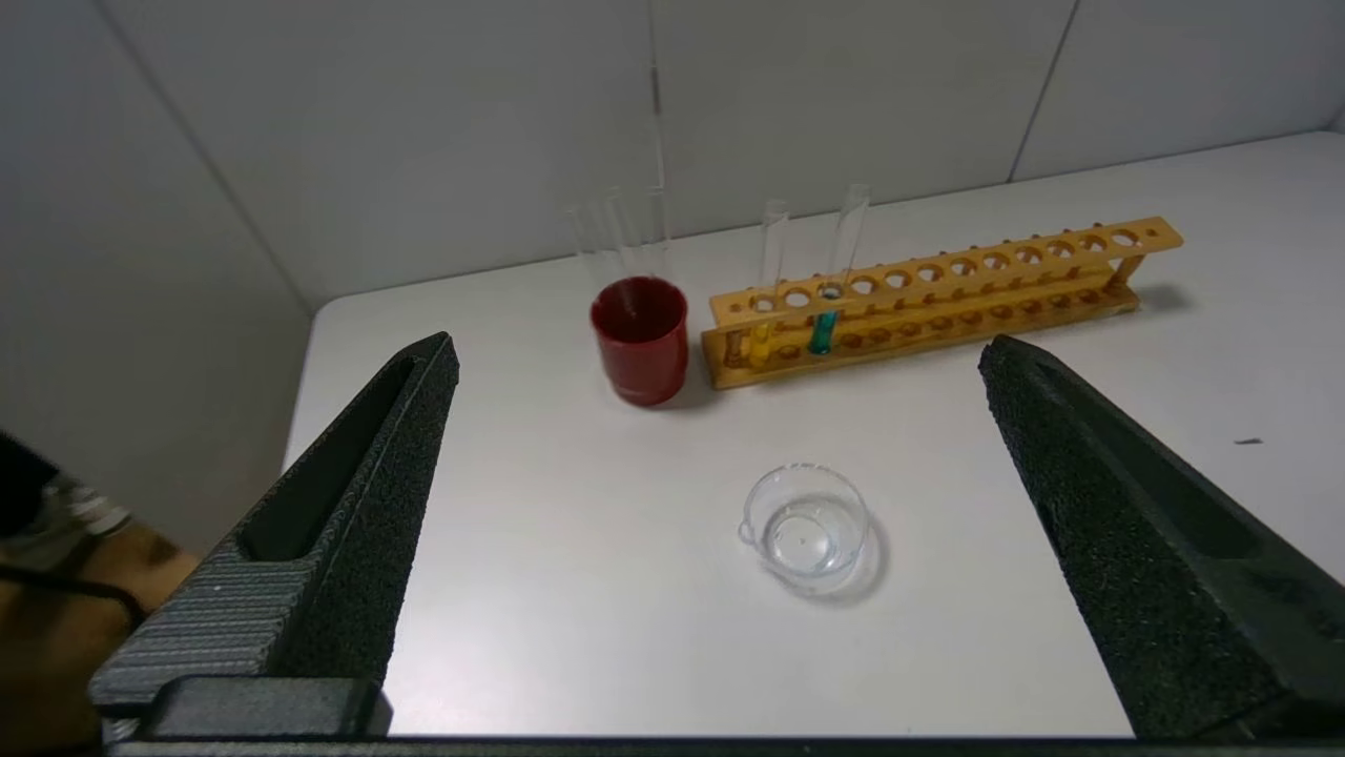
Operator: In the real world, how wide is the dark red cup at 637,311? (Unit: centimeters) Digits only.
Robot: 7.2
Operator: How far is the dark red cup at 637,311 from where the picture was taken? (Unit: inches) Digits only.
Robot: 23.6
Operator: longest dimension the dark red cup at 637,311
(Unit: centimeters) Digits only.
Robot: 11.2
